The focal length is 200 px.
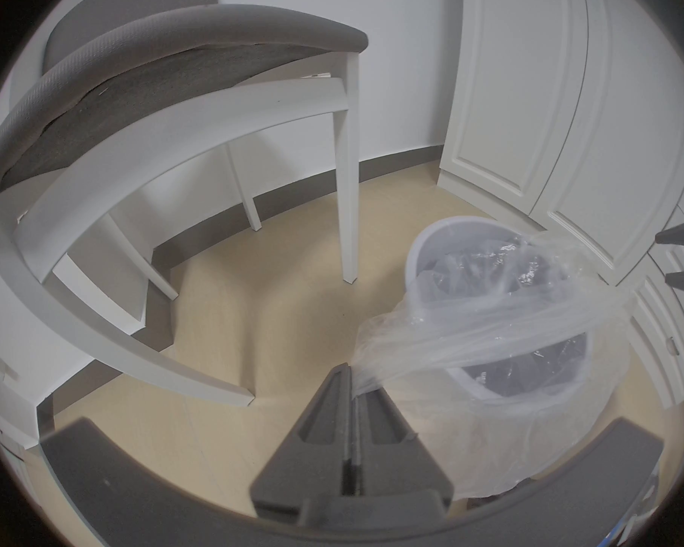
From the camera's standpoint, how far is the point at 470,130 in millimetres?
502

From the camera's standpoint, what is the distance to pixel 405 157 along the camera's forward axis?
0.833 metres

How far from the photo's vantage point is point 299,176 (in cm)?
62.0

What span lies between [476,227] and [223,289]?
0.551 meters

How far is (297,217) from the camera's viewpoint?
64.0cm

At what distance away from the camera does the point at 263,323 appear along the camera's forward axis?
1.317ft

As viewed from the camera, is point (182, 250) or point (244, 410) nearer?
point (244, 410)

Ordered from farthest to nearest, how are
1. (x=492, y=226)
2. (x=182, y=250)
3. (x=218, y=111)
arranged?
(x=182, y=250) > (x=492, y=226) > (x=218, y=111)

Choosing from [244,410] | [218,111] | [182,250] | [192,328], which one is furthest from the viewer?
[182,250]

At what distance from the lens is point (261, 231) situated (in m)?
0.603

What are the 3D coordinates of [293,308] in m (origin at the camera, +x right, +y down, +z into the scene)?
(-0.106, 0.077, 0.423)

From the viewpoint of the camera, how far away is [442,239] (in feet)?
0.709

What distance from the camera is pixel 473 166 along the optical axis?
0.571m

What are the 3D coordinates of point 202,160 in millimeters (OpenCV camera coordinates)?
(-377, -301, 413)

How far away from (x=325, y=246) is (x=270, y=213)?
25.7cm

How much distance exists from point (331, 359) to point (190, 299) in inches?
16.07

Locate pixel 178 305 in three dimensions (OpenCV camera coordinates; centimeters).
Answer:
(-44.0, 8.8, 43.5)

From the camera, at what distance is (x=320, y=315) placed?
0.408 meters

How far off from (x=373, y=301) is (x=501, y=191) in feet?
1.982

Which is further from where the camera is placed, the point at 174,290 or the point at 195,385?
the point at 174,290

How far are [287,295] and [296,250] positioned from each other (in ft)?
0.483

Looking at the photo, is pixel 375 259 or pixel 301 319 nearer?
pixel 301 319

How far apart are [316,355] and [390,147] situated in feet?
2.808
